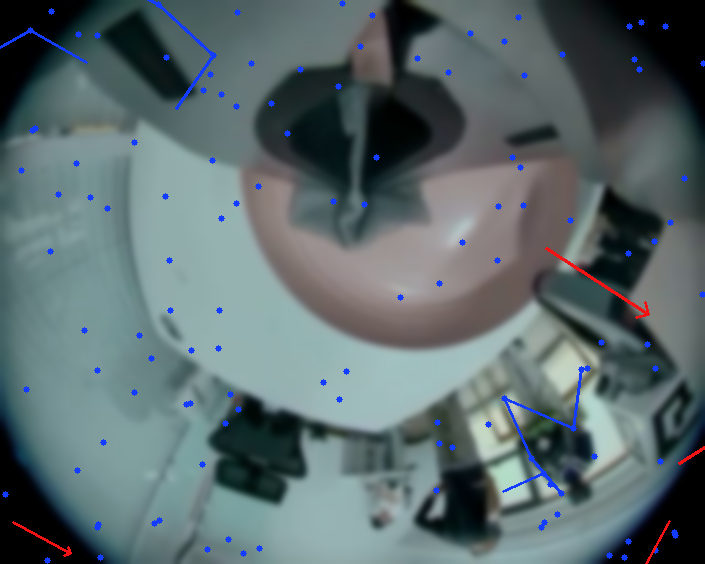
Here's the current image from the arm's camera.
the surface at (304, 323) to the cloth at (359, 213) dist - 0.13m
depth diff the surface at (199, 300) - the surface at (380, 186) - 0.08m
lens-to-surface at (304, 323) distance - 0.17m
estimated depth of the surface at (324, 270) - 0.14m
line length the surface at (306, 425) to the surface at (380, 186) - 3.11m
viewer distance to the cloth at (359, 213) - 0.11m
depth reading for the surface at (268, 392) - 0.26m
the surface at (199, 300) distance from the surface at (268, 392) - 0.21m
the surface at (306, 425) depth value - 2.02m
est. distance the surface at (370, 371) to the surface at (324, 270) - 0.15m
